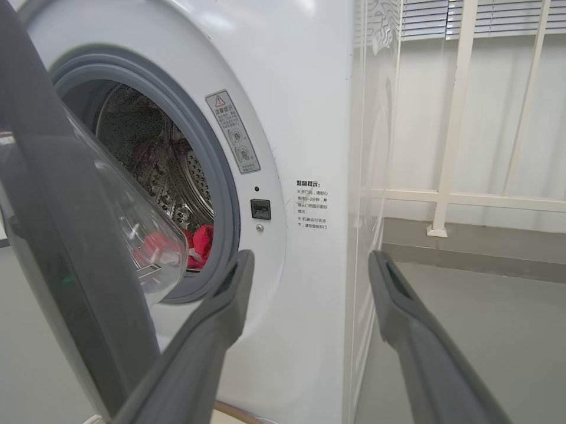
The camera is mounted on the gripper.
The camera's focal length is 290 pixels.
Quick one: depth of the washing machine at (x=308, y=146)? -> 25.7 centimetres from the camera.
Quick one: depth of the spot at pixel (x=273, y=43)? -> 24.1 centimetres from the camera.
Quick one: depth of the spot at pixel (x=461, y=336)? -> 71.9 centimetres from the camera.
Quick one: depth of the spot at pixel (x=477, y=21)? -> 99.2 centimetres from the camera.
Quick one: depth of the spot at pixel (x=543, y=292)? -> 85.8 centimetres from the camera.
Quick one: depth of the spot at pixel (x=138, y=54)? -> 31.8 centimetres from the camera.
